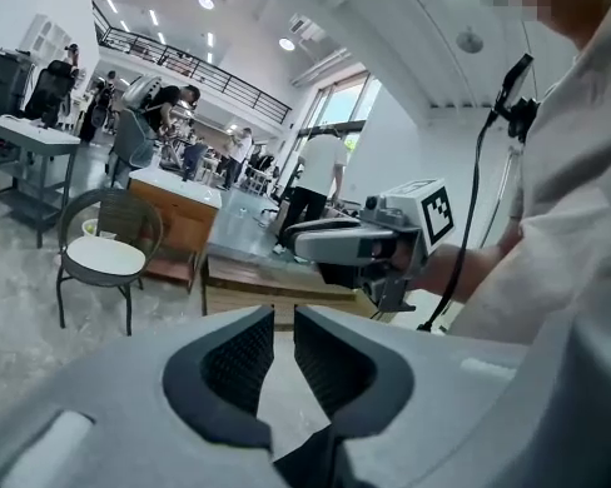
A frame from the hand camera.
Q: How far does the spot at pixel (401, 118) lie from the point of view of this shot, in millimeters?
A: About 2374mm from the camera.
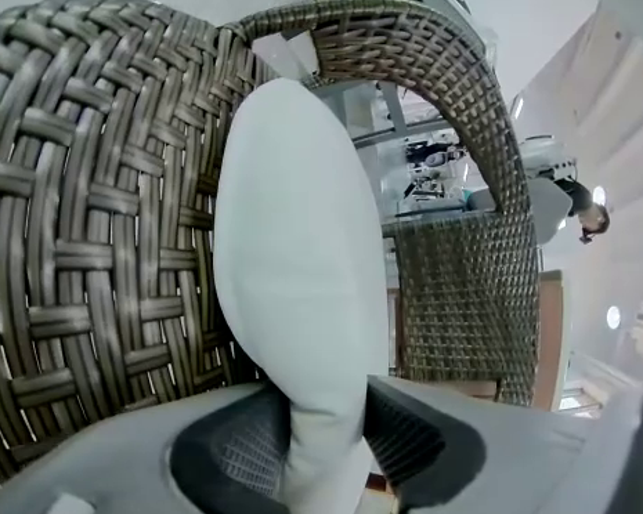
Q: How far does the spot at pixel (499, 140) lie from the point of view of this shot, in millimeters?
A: About 211mm from the camera.
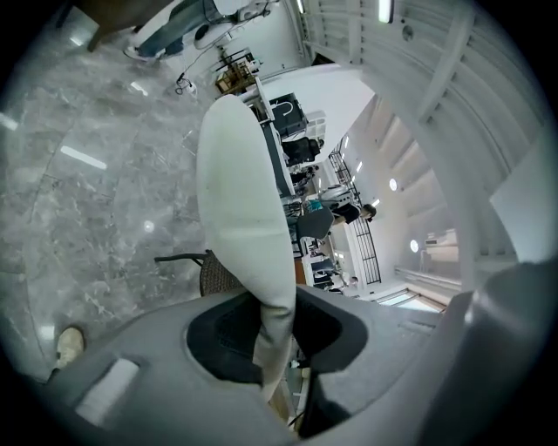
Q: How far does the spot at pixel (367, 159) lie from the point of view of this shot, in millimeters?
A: About 5898mm from the camera.
